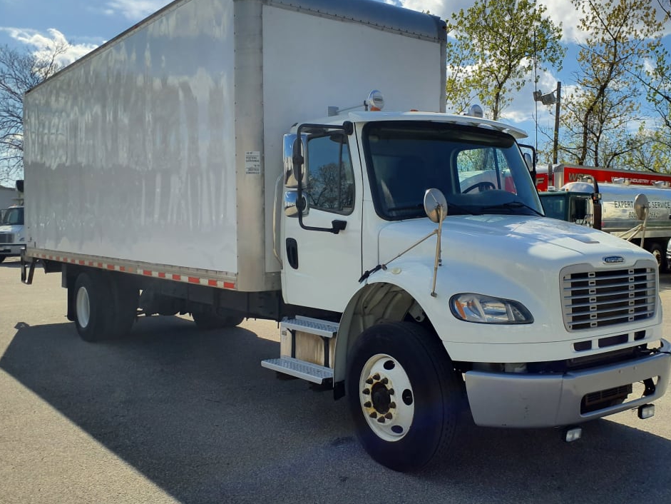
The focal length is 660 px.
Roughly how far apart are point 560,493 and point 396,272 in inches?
70.5

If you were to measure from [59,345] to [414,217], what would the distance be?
6769mm

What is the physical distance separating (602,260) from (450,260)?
992 mm

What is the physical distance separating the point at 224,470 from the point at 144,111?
448cm

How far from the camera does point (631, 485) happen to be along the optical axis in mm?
4312

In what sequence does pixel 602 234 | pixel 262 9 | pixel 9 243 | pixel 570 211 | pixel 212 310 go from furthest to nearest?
1. pixel 9 243
2. pixel 570 211
3. pixel 212 310
4. pixel 262 9
5. pixel 602 234

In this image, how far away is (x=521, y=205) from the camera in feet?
17.8

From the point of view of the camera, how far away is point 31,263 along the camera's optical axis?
11.9m

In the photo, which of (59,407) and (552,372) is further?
(59,407)

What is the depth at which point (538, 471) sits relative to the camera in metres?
4.60

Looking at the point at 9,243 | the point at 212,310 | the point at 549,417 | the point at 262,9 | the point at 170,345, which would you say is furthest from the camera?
the point at 9,243

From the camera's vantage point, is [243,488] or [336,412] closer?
[243,488]

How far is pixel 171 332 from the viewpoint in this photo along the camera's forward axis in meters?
10.7

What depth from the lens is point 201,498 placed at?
14.2 feet

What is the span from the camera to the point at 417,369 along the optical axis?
14.1 ft

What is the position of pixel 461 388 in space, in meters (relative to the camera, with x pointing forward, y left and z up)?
(4.44, -0.85, -0.92)

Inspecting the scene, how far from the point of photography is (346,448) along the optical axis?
5166 millimetres

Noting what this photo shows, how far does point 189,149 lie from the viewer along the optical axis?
6681mm

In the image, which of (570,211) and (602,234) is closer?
(602,234)

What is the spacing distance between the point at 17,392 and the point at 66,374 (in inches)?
33.3

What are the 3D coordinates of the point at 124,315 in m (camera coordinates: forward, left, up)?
(9.51, 2.99, -0.90)

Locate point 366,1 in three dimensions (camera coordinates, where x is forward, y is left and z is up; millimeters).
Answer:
(6619, -320, 2549)

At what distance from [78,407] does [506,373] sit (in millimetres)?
4290
